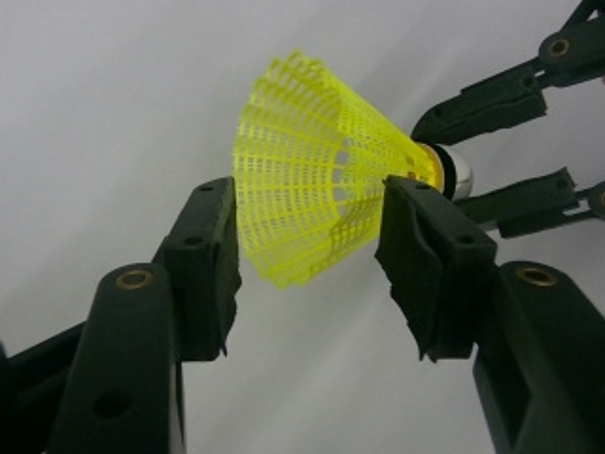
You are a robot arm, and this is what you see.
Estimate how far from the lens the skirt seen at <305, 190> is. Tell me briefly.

12.8 centimetres from the camera.

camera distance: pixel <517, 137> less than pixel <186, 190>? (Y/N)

N

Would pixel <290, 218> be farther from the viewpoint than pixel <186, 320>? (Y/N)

Y

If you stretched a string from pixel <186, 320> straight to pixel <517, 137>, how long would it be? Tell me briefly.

Roughly 22.7 centimetres.

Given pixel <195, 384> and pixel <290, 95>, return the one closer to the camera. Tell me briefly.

Closer: pixel <290, 95>

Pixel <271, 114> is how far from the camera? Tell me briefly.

That's 12.8 centimetres.

